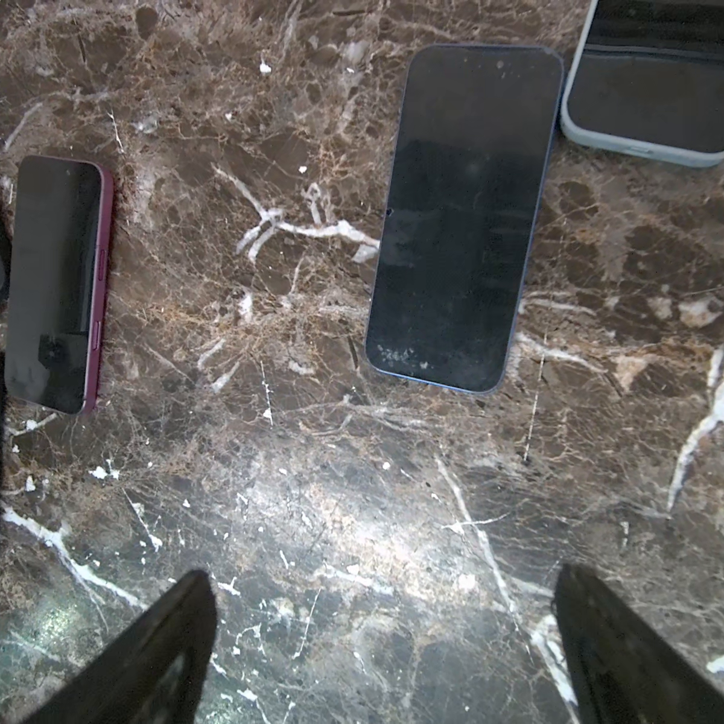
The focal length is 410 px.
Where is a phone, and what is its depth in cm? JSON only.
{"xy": [481, 94], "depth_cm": 18.5}
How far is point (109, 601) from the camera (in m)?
0.267
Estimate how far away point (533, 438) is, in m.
0.196
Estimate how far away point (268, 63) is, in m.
0.219
